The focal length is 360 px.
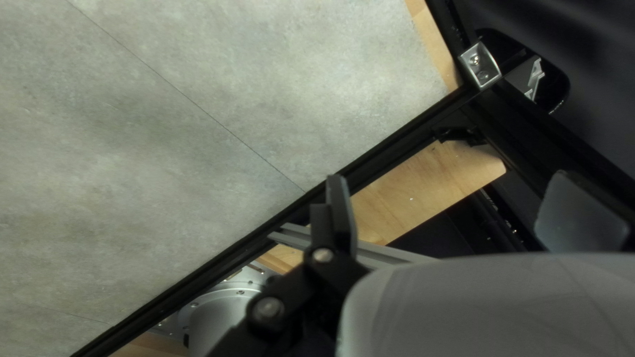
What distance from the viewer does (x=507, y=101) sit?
0.880 ft

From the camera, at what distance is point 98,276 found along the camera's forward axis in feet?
1.201

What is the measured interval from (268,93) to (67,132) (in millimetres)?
148

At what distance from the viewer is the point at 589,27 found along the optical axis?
21.62 inches

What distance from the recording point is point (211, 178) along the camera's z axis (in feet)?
1.026

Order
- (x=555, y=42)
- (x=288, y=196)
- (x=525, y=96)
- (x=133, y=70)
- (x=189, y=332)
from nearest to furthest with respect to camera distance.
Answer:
1. (x=133, y=70)
2. (x=525, y=96)
3. (x=288, y=196)
4. (x=189, y=332)
5. (x=555, y=42)

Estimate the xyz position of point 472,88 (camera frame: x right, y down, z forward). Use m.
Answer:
(0.128, -0.076, 0.290)

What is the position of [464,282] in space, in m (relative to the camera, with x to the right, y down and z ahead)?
(0.032, 0.022, 0.077)

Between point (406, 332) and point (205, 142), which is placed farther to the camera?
point (205, 142)

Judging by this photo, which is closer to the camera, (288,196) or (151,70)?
(151,70)

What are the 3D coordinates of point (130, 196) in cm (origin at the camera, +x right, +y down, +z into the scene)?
(-16.0, 1.3, 30.8)

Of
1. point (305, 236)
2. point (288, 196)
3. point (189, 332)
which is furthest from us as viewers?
point (189, 332)

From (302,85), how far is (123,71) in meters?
0.122

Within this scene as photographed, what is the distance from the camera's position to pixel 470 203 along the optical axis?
517 millimetres

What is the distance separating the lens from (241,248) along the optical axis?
1.201 feet

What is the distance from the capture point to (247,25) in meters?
0.233

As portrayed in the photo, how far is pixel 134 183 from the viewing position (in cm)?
29.9

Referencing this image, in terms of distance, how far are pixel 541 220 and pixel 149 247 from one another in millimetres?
333

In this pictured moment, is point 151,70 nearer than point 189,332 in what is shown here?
Yes

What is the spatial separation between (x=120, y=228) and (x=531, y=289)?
342mm

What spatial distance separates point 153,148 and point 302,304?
227mm

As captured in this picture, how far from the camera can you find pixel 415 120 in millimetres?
310

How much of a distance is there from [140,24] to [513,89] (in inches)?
10.42
